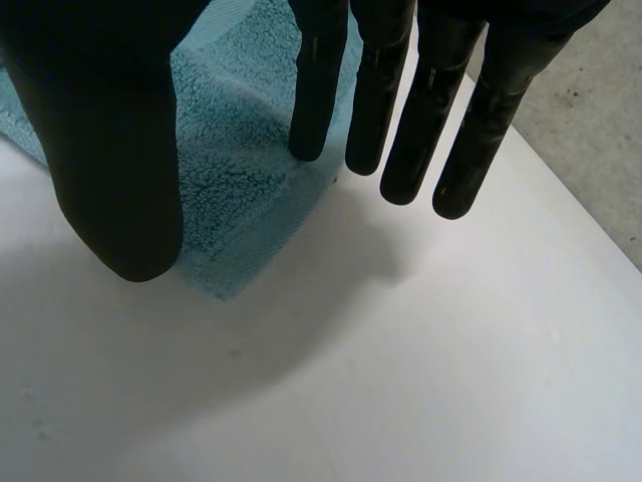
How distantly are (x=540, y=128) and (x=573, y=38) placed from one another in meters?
0.110

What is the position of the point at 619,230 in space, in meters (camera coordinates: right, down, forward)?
(0.383, -0.009, 0.496)

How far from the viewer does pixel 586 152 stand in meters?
0.503

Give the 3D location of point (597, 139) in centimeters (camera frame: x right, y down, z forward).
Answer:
(35.3, -12.4, 49.3)

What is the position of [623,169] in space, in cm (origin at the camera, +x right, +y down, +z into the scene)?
(37.7, -8.4, 48.2)

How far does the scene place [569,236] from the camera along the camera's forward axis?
43.3cm

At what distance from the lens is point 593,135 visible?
1.623 ft

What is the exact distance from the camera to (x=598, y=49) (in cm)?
47.6

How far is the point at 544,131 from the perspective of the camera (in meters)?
0.529

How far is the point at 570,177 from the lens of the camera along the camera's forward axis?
520 mm

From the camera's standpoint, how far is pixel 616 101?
0.474m

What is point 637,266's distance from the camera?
48.9 centimetres

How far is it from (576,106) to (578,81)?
1.19 inches

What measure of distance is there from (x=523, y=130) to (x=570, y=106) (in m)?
0.060

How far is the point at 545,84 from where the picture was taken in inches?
20.39
